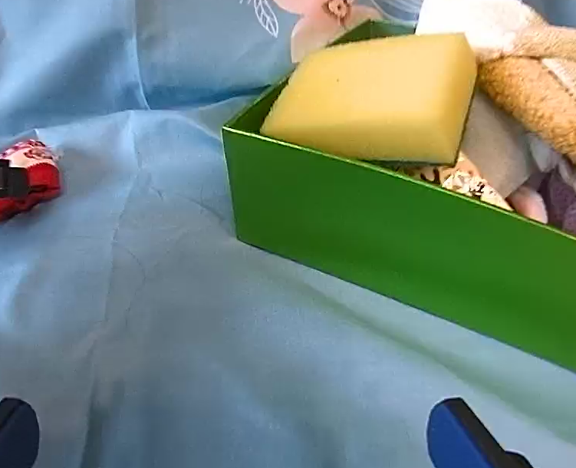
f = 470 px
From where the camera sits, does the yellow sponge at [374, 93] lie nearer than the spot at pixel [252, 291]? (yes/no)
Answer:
yes
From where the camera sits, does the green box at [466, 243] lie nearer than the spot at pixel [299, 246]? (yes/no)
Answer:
yes
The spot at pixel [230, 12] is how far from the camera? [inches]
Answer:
12.7
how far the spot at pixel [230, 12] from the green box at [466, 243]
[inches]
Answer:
9.8
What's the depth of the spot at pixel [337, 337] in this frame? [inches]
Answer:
8.2
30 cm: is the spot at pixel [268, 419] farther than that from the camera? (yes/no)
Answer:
no
